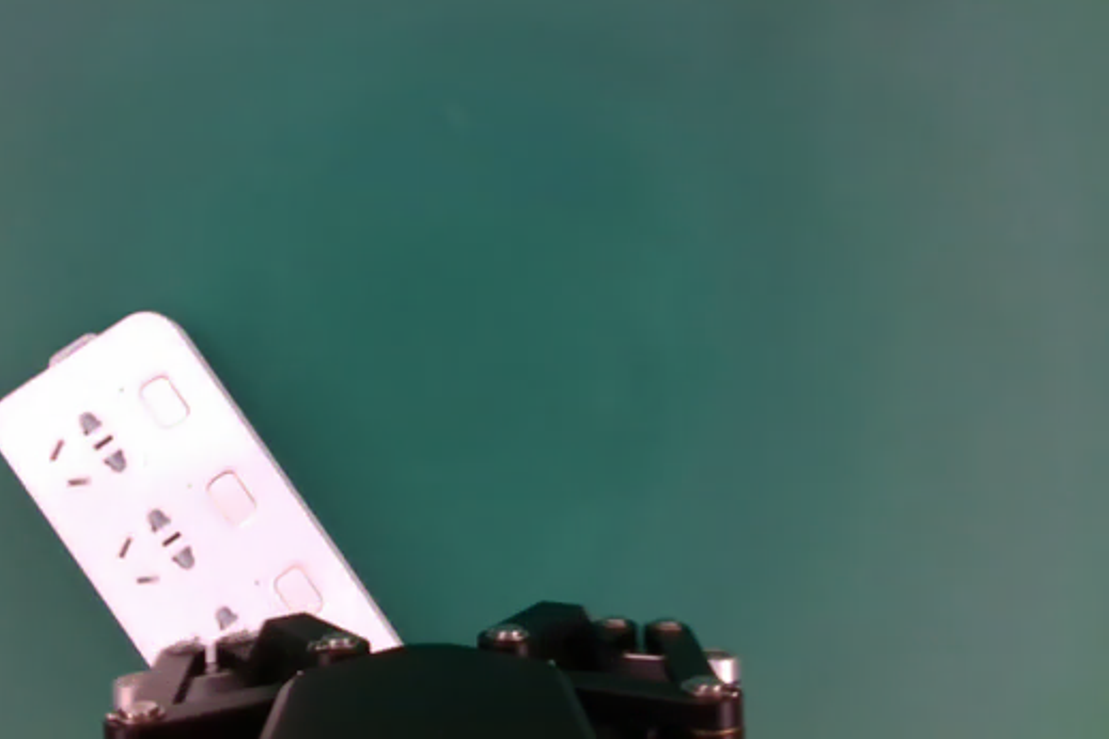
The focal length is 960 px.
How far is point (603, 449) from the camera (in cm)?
38.5
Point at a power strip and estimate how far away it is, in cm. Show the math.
Location: (172, 505)
Edges: (96, 591), (277, 464)
Span in the image = √((277 - 96)² + (591 - 464)²) = 221 px
Real span ≈ 7.7 cm
Depth = focal length · real span / span in the image = 960 · 7.7 / 221 = 33.4 cm
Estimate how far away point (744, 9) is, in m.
0.40
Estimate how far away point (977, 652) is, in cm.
38.9
